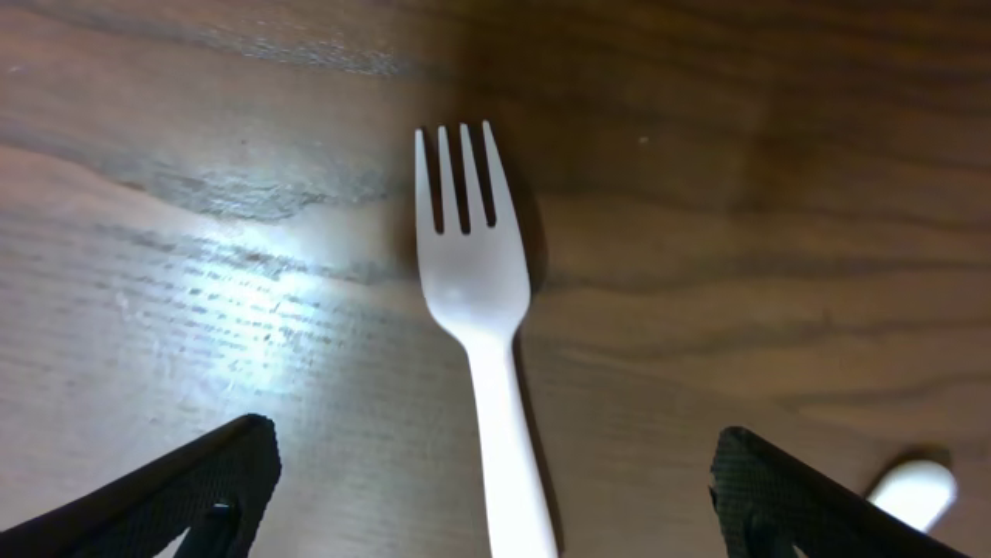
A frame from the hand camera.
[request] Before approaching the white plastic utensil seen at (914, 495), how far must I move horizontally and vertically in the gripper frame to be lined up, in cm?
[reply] Move the gripper 13.7 centimeters right and 6.0 centimeters down.
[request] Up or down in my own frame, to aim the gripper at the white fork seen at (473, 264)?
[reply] For pointing at the white fork seen at (473, 264), the required vertical shift in the end effector's frame is up.
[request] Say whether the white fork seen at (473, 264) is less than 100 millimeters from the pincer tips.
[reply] yes
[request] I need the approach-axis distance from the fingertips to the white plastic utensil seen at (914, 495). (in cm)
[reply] 4.7 centimeters ahead.
